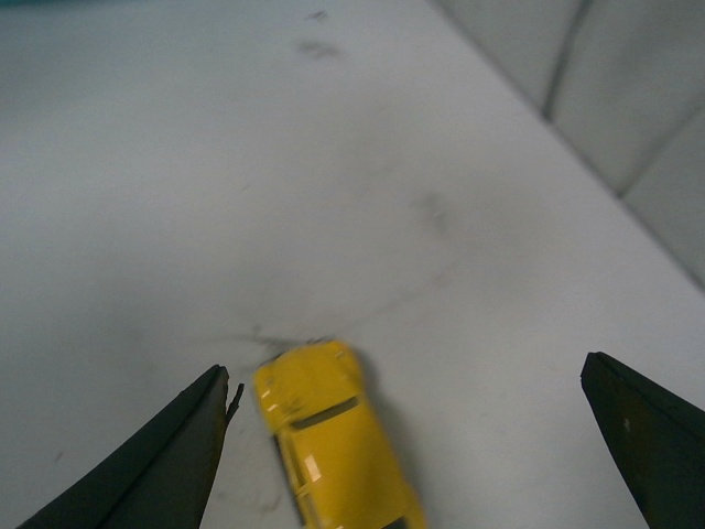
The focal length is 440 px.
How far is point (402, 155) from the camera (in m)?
0.303
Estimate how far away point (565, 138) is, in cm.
30.7
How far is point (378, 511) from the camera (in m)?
0.153
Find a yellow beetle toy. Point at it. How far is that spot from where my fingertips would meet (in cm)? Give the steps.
Where the fingertips would meet: at (387, 368), depth ≈ 10.0 cm
Yellow beetle toy: at (329, 441), depth ≈ 16.5 cm
Ahead = object depth − fingertip depth = 16.5 − 10.0 = 6.5 cm
Right of the fingertips ≈ -1.7 cm
Down from the fingertips ≈ 4.2 cm
Distance = √(ahead² + right² + down²) = √(6.5² + (-1.7)² + 4.2²) = 7.9 cm
